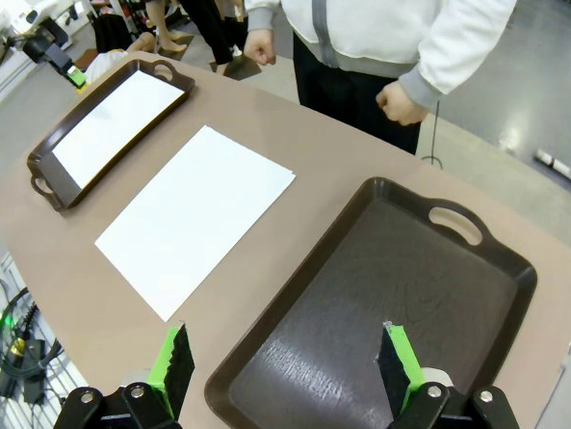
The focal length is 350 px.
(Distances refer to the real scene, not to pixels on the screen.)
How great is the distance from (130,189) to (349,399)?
1.637 ft

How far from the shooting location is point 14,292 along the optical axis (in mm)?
676

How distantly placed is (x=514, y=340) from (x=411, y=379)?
0.40 m

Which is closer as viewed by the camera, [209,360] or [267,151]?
[209,360]

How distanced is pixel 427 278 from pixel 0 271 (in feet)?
3.33

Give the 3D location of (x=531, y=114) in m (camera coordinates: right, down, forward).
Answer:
(1.474, -0.622, 1.661)

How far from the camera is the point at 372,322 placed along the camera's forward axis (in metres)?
0.41

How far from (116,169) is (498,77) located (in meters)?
2.25

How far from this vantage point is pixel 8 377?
538mm

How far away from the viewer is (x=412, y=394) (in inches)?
3.66

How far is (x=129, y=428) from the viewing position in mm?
82

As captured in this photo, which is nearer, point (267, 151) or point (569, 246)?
point (267, 151)

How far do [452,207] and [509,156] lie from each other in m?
1.47

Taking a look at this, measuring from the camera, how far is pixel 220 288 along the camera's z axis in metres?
0.47

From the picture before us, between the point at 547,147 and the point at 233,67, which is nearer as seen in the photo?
the point at 547,147

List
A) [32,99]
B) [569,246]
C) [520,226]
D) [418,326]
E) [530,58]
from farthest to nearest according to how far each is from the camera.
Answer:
1. [32,99]
2. [530,58]
3. [569,246]
4. [520,226]
5. [418,326]

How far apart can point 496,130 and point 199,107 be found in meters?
1.66

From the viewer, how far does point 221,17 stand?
201.0 centimetres

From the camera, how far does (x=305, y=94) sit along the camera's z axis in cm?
87.3

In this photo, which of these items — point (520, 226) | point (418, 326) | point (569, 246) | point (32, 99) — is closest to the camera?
point (418, 326)

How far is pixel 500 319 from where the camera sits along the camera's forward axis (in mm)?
380

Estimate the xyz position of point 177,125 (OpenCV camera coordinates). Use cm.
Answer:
(-21.3, -17.7, 65.3)

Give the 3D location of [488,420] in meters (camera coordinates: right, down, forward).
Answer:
(0.056, 0.056, 0.071)
